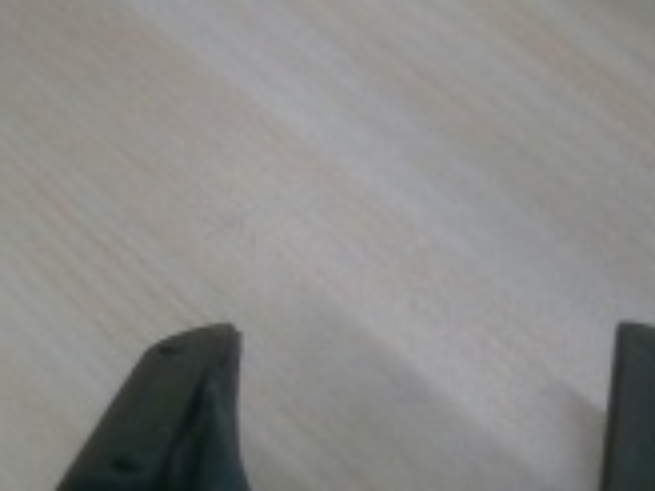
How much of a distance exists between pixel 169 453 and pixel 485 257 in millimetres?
68

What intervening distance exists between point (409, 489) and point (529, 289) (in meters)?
0.033

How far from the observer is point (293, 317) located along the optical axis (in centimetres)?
12.7

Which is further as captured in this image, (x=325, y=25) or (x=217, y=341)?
(x=325, y=25)

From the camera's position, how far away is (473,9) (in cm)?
14.6

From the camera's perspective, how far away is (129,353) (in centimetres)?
12.7

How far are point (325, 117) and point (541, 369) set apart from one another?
2.07 inches

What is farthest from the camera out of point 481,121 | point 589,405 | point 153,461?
point 481,121

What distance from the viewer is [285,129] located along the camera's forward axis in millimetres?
141

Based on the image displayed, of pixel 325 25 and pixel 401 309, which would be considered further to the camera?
pixel 325 25

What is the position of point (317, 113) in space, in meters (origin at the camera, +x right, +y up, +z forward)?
(-0.001, 0.021, 0.141)

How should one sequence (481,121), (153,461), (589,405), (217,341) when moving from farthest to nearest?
1. (481,121)
2. (589,405)
3. (217,341)
4. (153,461)

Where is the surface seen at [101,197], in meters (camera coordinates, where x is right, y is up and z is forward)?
(-0.035, 0.007, 0.139)

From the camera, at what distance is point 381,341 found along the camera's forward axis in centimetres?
12.4

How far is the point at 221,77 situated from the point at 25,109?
3.3 cm

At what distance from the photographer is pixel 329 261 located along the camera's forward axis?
130mm

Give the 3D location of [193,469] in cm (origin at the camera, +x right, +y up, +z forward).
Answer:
(-1.2, -2.0, 7.6)

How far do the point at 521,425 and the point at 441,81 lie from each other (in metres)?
0.057

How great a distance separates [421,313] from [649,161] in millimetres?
42

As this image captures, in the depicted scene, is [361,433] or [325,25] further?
[325,25]

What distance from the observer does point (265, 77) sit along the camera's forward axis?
5.72 inches

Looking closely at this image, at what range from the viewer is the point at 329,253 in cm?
13.0

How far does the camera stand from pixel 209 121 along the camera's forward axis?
0.143m
